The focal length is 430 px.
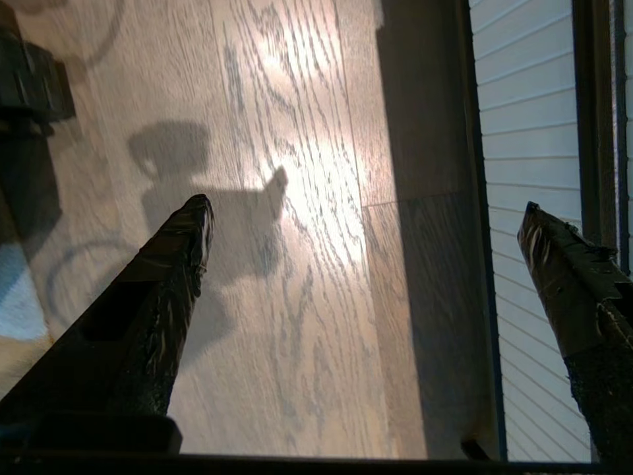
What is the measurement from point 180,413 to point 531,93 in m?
0.502

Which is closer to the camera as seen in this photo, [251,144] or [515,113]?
[515,113]

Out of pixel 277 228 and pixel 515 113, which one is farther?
pixel 277 228

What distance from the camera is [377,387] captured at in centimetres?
56.0

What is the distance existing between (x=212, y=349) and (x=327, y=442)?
0.197 m

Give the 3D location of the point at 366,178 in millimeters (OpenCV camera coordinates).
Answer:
(62, -73, 524)

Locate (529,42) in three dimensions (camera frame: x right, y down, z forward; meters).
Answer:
(0.151, -0.139, 0.297)

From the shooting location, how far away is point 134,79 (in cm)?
44.1

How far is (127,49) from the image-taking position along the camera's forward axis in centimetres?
43.7

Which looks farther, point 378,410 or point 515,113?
point 378,410

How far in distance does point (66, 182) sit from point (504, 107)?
0.420 m

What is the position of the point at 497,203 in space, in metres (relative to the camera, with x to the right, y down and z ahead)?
(0.164, -0.031, 0.381)

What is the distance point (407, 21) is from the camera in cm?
50.1

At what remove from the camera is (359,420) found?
562 mm

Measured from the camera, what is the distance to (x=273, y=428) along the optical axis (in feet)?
1.792

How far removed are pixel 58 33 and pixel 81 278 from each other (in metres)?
0.244

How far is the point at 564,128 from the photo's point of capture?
27.1cm

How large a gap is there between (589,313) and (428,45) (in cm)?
49.1

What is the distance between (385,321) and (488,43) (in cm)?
34.1

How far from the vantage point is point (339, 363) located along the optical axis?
549 mm

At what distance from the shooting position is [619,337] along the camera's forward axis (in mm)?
77
